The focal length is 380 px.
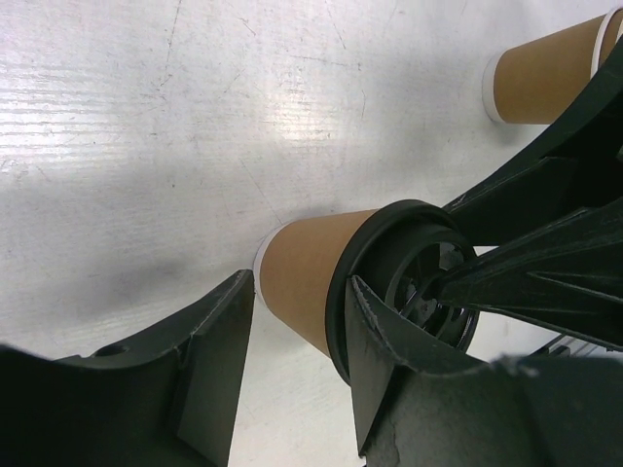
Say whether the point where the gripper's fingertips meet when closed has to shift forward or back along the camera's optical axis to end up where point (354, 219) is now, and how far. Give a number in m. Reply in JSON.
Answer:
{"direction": "forward", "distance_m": 0.026}

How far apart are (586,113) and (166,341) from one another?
0.185 m

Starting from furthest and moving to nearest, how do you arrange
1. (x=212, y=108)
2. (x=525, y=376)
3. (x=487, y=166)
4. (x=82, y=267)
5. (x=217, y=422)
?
(x=487, y=166) > (x=212, y=108) > (x=82, y=267) > (x=217, y=422) > (x=525, y=376)

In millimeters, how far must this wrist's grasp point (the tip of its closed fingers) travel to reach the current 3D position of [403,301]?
46

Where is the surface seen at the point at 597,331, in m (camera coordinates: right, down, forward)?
(0.119, 0.039, 0.156)

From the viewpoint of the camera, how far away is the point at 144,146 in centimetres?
18.5

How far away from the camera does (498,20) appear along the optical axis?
344 millimetres

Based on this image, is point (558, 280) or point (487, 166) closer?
point (558, 280)

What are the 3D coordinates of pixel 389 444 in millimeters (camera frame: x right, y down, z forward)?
(14, 36, 66)

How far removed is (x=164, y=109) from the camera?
0.187 m

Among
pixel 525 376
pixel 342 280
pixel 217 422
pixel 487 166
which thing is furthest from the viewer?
pixel 487 166

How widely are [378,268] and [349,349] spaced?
4.2 centimetres

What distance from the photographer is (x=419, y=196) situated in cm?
31.4

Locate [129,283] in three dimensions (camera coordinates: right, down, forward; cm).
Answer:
(-9.0, 2.3, 19.0)

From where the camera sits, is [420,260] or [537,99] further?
[537,99]

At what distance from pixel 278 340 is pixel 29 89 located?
0.610 ft

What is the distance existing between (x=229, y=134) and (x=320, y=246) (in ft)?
0.279

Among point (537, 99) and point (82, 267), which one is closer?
point (82, 267)

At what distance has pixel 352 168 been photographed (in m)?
0.267

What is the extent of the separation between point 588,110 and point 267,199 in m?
0.163

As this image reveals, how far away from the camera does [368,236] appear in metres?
0.153

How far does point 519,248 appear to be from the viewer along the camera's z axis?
150 millimetres

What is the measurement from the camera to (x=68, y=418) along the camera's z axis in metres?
0.044

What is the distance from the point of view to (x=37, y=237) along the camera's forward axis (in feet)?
0.539

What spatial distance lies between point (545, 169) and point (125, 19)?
20.2 cm

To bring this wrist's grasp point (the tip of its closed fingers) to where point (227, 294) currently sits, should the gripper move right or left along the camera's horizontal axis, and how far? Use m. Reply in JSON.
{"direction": "left", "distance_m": 0.020}

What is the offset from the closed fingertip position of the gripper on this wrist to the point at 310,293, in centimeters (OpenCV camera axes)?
(0.5, 0.7, 1.8)
